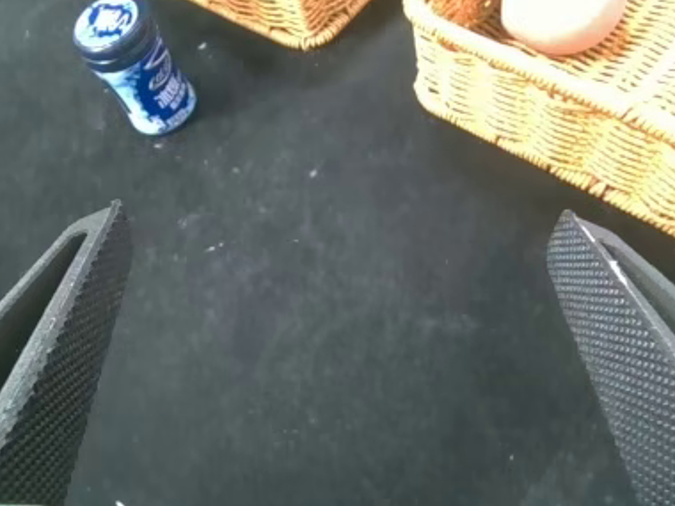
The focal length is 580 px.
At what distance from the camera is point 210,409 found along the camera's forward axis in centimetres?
29.2

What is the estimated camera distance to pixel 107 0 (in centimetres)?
34.3

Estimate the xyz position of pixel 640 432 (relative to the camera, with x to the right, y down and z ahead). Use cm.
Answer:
(4.8, 2.9, 9.5)

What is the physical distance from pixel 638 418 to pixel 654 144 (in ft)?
0.62

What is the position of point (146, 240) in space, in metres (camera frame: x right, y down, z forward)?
(-0.119, -0.008, 0.352)

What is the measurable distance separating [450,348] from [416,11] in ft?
0.56

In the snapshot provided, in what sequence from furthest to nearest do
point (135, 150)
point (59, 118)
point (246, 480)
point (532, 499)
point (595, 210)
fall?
point (59, 118), point (135, 150), point (595, 210), point (246, 480), point (532, 499)

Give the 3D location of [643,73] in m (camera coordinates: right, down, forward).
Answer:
(0.167, -0.098, 0.327)

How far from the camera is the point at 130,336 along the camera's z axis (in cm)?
32.2

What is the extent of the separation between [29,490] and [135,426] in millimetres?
234

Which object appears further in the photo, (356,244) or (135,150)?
(135,150)

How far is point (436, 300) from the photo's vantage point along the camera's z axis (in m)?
0.29

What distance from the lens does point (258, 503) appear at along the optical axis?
0.27 m

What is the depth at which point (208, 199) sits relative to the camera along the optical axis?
357 mm

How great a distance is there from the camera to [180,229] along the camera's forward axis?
35.0 cm

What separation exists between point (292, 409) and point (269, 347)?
0.04 meters

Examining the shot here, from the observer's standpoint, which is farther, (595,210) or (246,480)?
(595,210)

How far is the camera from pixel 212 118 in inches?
15.31

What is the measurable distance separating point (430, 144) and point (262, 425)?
18.3 cm

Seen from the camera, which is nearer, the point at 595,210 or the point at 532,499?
the point at 532,499

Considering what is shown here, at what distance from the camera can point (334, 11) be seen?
39.3cm

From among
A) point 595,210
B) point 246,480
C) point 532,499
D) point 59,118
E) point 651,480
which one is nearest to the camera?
point 651,480

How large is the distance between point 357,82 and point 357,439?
223 millimetres
